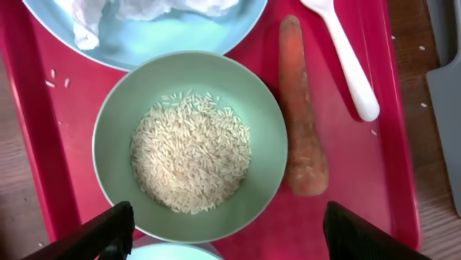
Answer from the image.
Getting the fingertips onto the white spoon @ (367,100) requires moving 12.4 cm to the right, 0.4 cm up and 13.0 cm forward.
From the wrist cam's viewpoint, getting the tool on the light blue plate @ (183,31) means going up.
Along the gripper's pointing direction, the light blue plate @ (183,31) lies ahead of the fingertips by 12.9 cm.
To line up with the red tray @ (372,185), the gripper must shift right.
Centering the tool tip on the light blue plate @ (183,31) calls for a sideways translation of 3.7 cm to the left.
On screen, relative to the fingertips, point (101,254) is lower.
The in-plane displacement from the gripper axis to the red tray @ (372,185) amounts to 13.7 cm to the right and 7.3 cm down.
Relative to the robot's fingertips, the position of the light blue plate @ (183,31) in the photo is higher.
